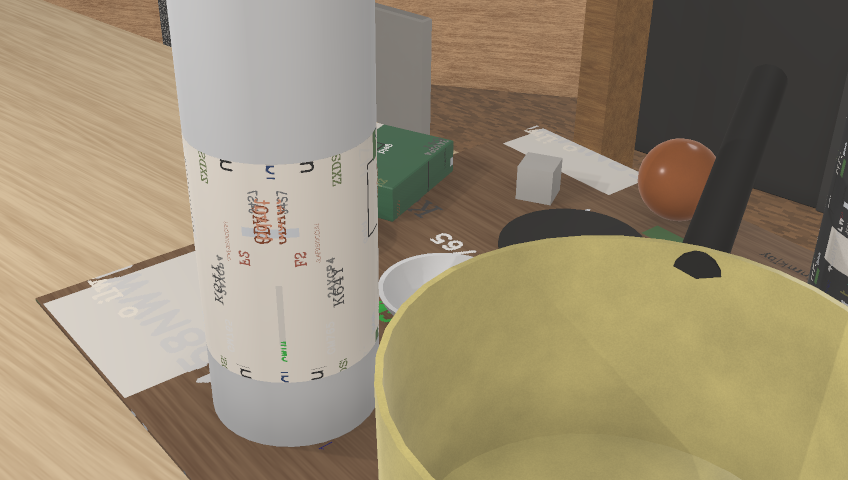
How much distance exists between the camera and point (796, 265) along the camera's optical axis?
0.66 meters

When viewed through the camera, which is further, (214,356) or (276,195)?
(214,356)

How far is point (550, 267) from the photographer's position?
1.512 ft

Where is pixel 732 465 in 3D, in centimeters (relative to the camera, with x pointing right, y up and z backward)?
(14.7, -10.7, -48.5)

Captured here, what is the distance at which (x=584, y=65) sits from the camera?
2137 millimetres

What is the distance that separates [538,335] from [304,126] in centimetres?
14.9

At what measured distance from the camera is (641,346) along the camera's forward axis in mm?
482

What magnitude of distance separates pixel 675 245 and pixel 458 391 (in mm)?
118

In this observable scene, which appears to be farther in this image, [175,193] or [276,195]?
[175,193]

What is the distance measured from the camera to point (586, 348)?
0.49m

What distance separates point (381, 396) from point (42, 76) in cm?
70.0

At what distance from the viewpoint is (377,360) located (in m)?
0.38

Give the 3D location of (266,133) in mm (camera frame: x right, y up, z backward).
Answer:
(-65, 44, -420)

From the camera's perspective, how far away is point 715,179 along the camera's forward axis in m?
0.49

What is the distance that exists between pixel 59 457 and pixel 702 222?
1.078 ft

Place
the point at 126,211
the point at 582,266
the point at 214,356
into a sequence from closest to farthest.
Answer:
the point at 582,266
the point at 214,356
the point at 126,211

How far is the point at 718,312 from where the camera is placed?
45.9cm
